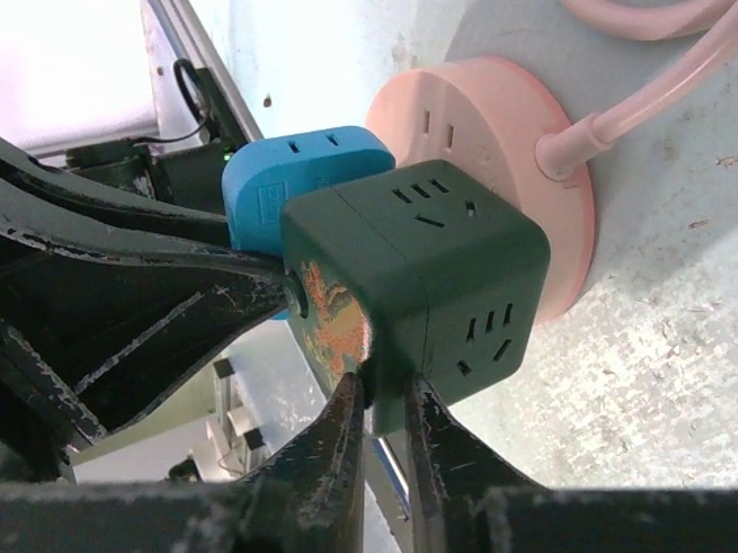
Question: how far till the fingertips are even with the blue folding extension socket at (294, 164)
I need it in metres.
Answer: The approach-axis offset between the TCP and the blue folding extension socket at (294, 164) is 0.060 m.

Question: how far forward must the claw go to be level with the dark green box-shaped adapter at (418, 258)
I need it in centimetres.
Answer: In the pointing direction, the distance still to close between the jaws and the dark green box-shaped adapter at (418, 258) is 1.7 cm.

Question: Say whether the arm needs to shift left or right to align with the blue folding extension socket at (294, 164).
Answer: In this image, the blue folding extension socket at (294, 164) sits on the gripper's left.

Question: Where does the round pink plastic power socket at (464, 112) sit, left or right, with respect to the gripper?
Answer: For alignment with the round pink plastic power socket at (464, 112), the direction of travel is right.

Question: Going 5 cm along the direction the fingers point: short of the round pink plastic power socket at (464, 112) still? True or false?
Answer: true

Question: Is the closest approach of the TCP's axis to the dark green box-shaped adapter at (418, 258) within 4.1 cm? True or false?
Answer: true

